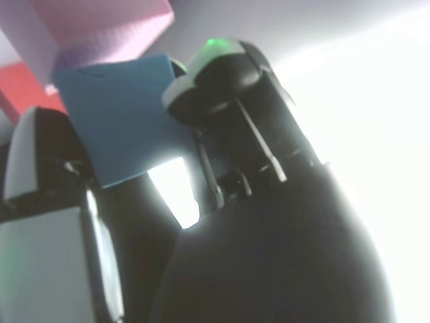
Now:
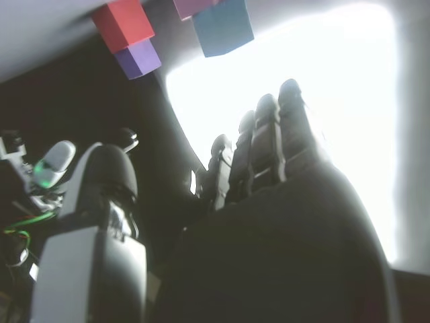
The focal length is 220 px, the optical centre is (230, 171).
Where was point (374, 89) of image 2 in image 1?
out of view
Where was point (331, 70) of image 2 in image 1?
[362, 131]
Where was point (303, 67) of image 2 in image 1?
[314, 129]
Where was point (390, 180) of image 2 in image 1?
out of view
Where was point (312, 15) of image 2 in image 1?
[319, 53]
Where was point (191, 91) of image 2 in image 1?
[170, 164]
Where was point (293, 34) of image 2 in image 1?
[293, 84]
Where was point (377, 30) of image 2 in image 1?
out of view
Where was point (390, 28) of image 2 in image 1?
out of view
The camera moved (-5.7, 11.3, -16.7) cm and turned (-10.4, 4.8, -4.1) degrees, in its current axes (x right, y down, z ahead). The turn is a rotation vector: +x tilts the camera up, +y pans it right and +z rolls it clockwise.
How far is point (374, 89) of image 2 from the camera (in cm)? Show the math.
Match in image 1: out of view, so can't triangulate
Depth ≈ 41.6 cm
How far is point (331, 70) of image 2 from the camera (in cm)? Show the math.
Match in image 1: (362, 131)
Lens distortion: small
Without the rotation = (362, 131) rotated by (10.4, -4.8, 4.1) degrees = (347, 100)
Parallax in y = 100 − 70 = 30 px
Pixels from centre = 100 − 171 = -71 px
Depth = (focal length × move down − pixels from centre × move ahead) / parallax = (220 × 11.3 − (-71) × (-16.7)) / 30 = (2486 − 1185.7) / 30 = 1300.3 / 30 = 43.3 cm
